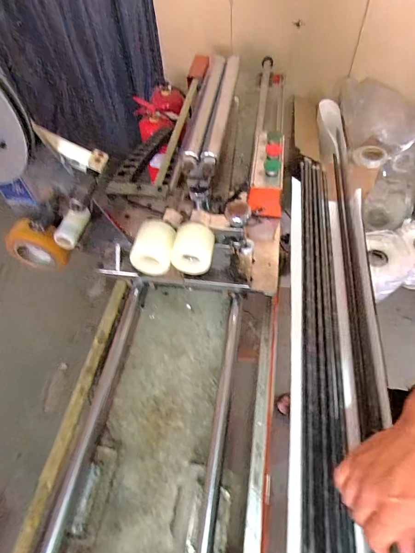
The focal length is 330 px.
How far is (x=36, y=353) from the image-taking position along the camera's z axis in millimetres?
1645

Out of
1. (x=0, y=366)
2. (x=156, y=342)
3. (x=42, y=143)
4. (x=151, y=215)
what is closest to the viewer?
(x=42, y=143)

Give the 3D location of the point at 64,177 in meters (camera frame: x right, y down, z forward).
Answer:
(-0.257, -0.178, 0.585)

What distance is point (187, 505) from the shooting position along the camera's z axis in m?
0.55

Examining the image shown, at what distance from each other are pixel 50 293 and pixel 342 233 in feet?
4.81

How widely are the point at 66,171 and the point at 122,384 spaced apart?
43.4cm

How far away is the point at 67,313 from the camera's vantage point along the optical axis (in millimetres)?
1710

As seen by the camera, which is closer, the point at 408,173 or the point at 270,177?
the point at 270,177

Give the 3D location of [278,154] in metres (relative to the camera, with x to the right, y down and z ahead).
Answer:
(0.172, -0.296, 0.793)

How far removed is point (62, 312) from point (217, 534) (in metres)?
1.44

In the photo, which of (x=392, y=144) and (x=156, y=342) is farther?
(x=392, y=144)

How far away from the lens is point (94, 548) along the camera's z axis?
529 mm

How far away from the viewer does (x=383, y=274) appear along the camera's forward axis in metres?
1.39

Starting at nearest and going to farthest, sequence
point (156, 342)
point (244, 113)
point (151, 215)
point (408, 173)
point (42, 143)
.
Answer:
point (42, 143), point (156, 342), point (151, 215), point (244, 113), point (408, 173)

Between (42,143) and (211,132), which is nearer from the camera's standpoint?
(42,143)

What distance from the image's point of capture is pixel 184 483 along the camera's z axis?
0.57 meters

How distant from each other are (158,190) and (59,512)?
2.413 feet

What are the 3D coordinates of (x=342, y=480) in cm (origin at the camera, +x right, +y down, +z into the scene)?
(15.8, 24.0, 38.4)

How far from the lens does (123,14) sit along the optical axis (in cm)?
163.6

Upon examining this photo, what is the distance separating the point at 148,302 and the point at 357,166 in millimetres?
1310

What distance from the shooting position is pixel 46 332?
1.68 meters

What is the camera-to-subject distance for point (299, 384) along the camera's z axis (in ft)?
1.84

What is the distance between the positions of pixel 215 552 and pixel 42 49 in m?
2.36
